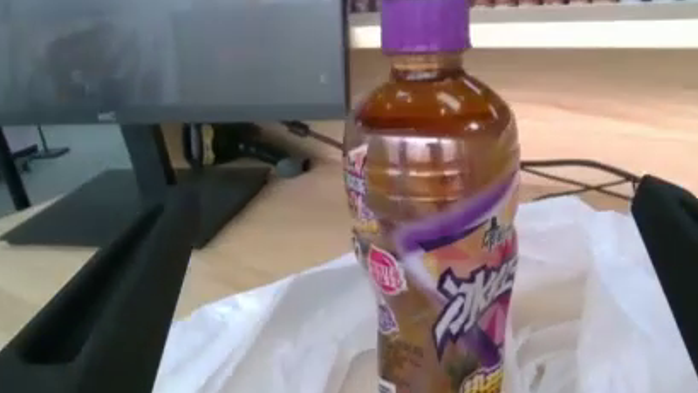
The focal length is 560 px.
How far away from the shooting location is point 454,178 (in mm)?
188

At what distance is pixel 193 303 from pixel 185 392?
0.219 metres

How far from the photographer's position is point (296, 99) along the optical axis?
21.01 inches

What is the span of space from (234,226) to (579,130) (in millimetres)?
359

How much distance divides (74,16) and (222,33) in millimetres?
163

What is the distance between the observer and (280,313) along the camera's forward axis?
0.943 feet

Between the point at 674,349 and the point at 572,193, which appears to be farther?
the point at 572,193

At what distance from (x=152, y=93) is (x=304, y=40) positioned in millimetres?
171

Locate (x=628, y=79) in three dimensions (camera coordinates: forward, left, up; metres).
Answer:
(0.492, -0.252, 0.105)

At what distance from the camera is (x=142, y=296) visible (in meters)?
0.091

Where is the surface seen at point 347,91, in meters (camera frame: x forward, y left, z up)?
(0.529, 0.001, 0.098)

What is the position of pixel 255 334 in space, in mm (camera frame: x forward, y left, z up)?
(275, 46, -68)

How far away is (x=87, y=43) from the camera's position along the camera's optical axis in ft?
1.925

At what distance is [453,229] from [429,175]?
21mm

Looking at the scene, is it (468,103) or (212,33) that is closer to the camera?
(468,103)

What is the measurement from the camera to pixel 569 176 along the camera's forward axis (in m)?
0.540

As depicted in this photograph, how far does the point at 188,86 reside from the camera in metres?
0.564

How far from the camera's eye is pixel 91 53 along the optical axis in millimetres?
588

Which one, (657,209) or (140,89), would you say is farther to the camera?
(140,89)

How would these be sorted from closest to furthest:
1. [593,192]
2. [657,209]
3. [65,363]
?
[65,363], [657,209], [593,192]

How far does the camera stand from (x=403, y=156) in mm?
192

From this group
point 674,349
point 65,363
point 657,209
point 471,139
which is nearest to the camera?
point 65,363

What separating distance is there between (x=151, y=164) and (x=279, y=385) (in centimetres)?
41.4
